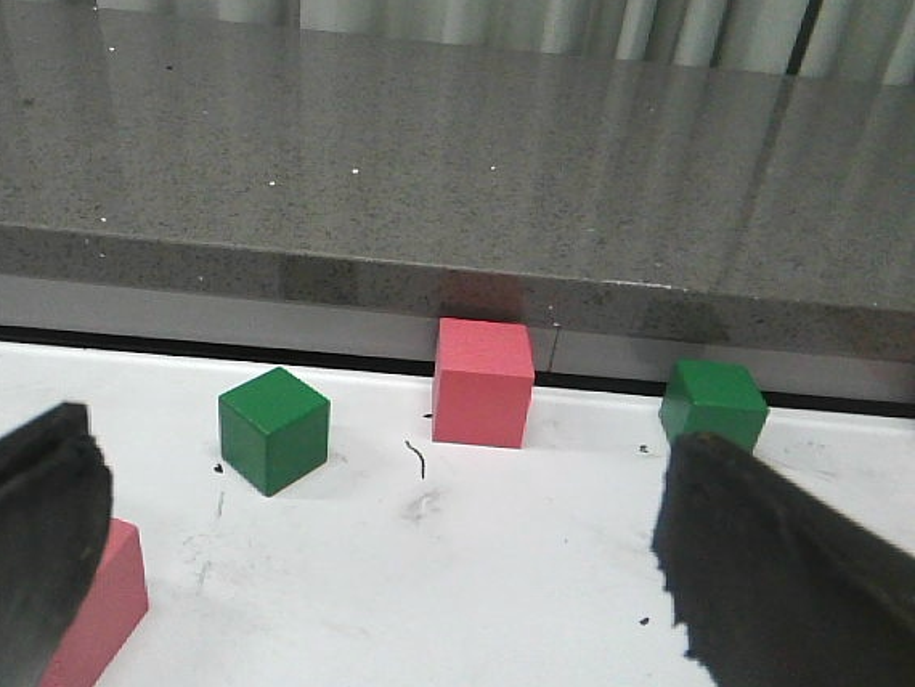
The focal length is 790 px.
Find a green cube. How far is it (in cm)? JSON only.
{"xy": [272, 427], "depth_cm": 44.8}
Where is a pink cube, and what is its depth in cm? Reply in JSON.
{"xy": [97, 610], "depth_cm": 34.8}
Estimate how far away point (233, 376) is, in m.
0.56
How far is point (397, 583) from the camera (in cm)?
42.2
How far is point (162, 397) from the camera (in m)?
0.54
